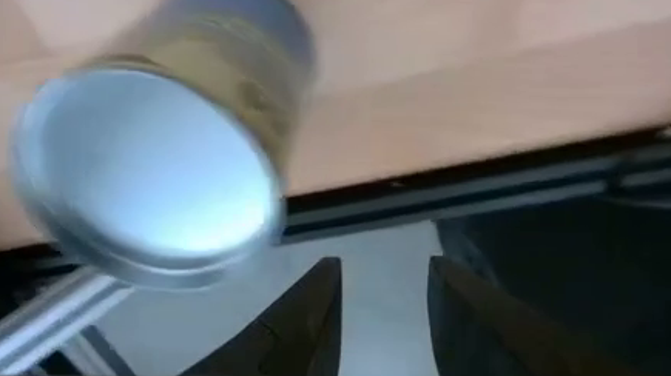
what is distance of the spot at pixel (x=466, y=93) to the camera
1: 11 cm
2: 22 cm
2
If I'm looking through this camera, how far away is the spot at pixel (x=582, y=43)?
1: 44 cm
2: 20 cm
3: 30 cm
2
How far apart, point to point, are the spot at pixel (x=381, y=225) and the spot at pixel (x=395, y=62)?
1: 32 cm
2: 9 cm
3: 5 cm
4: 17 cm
2
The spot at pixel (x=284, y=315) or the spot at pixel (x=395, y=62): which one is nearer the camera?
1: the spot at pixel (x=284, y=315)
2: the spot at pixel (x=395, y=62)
1
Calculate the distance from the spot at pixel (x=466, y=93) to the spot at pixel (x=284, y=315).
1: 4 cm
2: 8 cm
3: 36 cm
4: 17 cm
4
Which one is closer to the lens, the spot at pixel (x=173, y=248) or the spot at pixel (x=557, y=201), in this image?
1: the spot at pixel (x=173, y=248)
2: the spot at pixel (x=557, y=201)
1
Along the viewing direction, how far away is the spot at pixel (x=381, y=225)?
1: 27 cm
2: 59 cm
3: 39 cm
1
